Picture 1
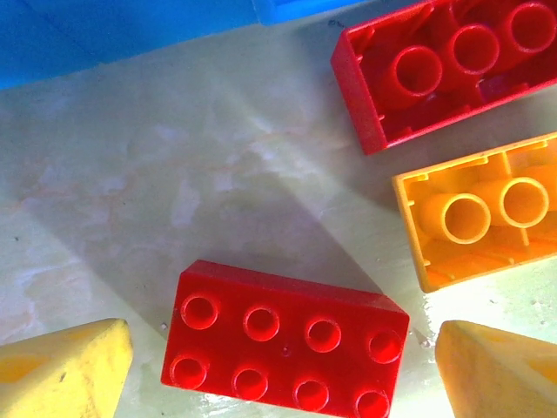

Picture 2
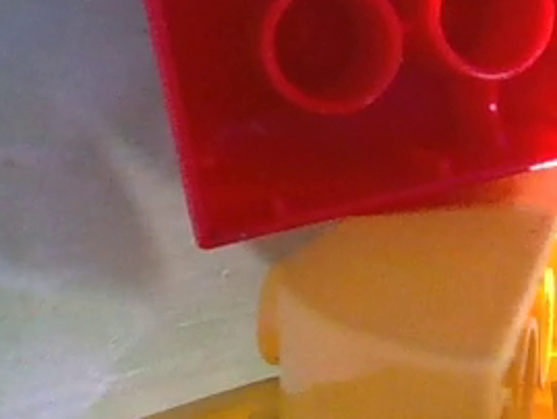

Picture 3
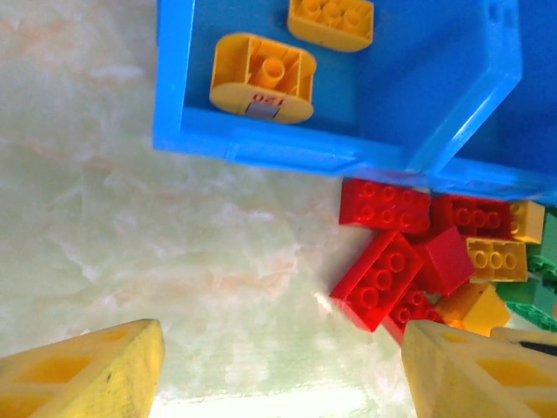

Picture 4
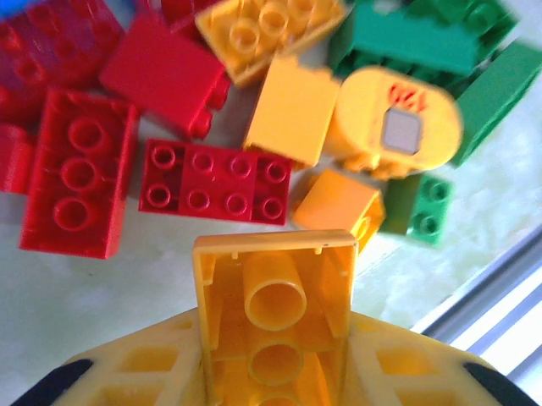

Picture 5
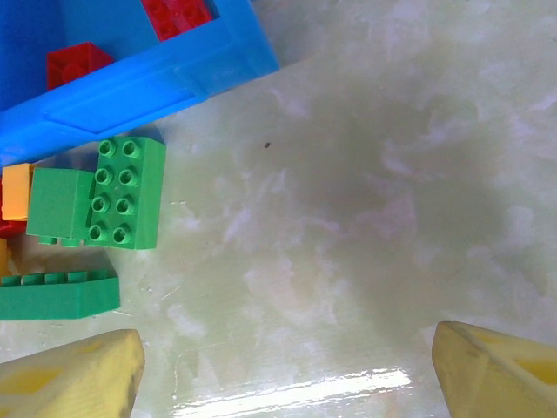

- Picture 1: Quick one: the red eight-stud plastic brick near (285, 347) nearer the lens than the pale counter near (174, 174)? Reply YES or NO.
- YES
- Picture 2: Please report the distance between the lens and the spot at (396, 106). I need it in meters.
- Depth: 0.079 m.
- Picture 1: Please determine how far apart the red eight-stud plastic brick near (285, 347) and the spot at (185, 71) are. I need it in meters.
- approx 0.087 m
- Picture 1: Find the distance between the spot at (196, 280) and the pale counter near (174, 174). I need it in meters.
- My estimate is 0.039 m.
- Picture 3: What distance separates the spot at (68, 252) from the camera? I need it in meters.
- I'd say 0.187 m.
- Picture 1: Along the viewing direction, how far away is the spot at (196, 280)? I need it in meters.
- It's 0.085 m away.
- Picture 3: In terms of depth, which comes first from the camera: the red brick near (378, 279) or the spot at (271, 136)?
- The spot at (271, 136), by the look of it.
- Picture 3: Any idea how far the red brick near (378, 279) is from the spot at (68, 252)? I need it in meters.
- About 0.191 m apart.
